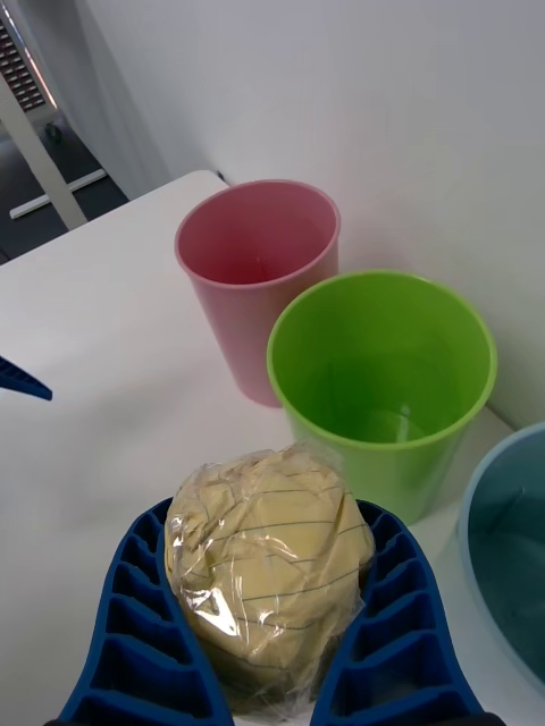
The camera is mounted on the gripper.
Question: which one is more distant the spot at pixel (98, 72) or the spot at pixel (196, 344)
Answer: The spot at pixel (98, 72).

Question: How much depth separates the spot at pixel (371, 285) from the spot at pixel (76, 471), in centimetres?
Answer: 17.5 centimeters.

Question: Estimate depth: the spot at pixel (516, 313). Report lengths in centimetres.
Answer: 43.1 centimeters.

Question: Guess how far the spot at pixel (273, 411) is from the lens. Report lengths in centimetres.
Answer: 56.8 centimeters.

